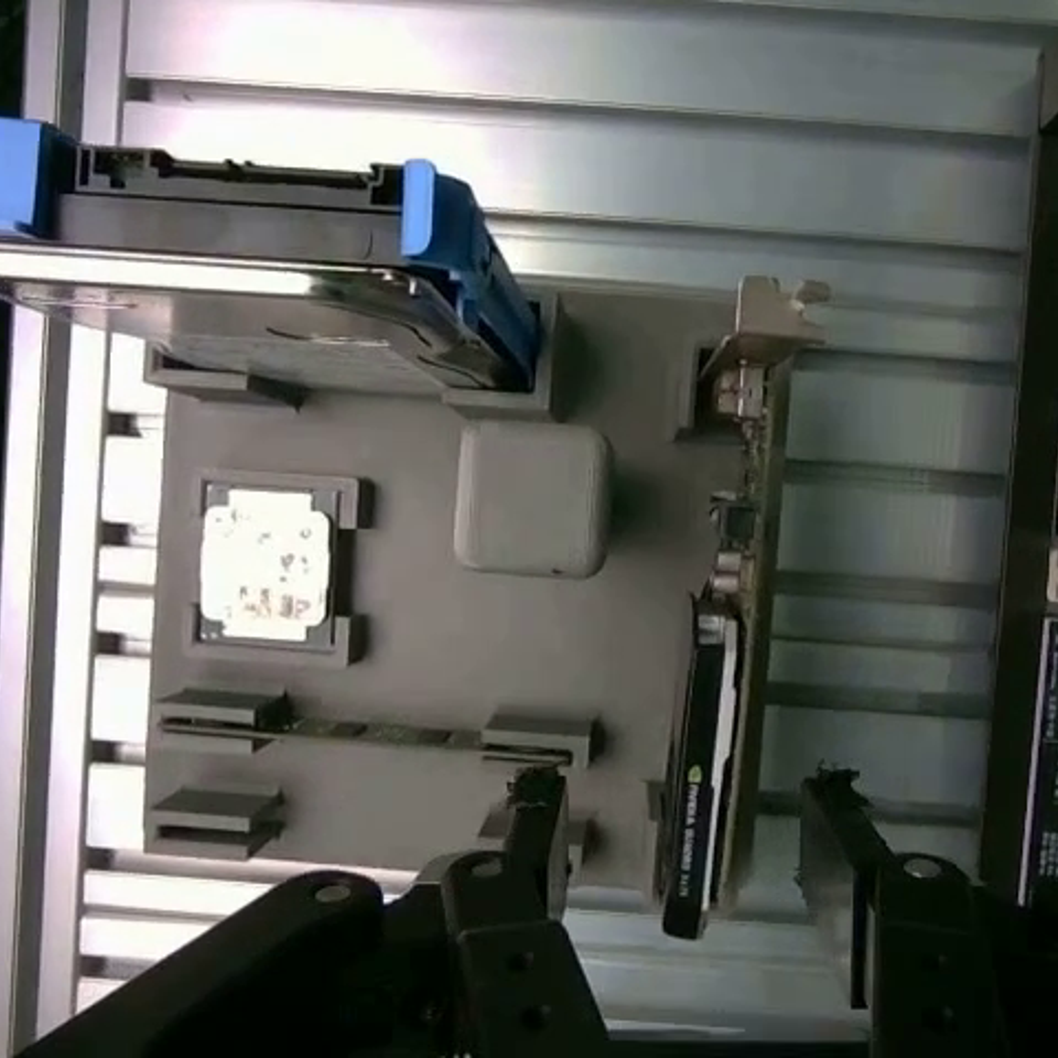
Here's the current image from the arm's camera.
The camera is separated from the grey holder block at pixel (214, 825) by 282 mm.
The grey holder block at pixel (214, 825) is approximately 21 mm in width.
